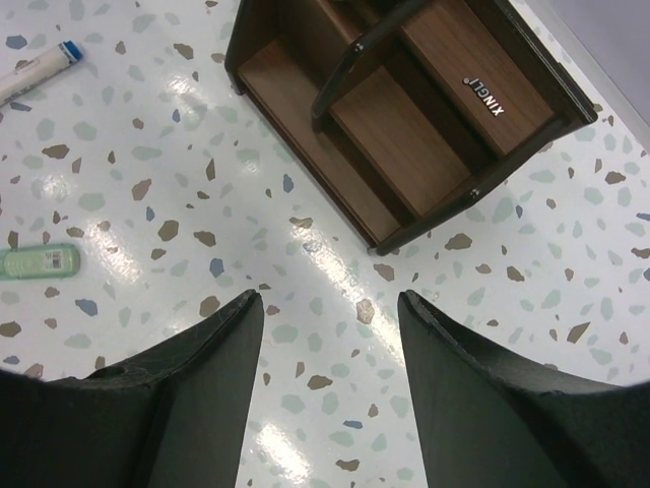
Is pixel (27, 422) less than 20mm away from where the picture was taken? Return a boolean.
False
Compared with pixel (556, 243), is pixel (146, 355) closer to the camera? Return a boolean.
True
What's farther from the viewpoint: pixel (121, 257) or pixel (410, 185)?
pixel (121, 257)
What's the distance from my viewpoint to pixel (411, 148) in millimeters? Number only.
261
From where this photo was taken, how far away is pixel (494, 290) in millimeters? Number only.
352
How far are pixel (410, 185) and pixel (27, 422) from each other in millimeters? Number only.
242
